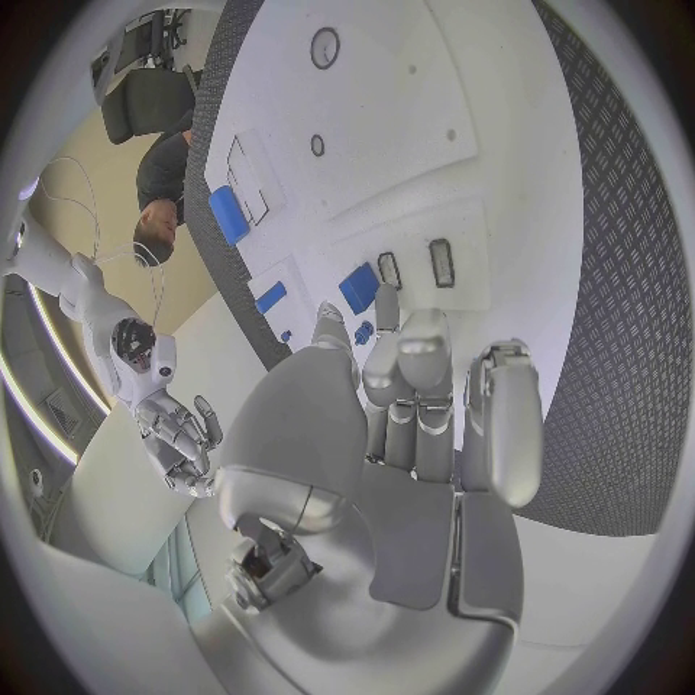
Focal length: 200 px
Question: Which one is closer to the lens, the small blue peg at pixel (365, 332) or the surface at (259, 333), in this image?
Answer: the small blue peg at pixel (365, 332)

Question: Estimate how far from the lens the surface at (294, 262) is.
Answer: 199 millimeters

Question: What's the 3D distance the surface at (259, 333) to the small blue peg at pixel (365, 332)?
Answer: 373 millimeters

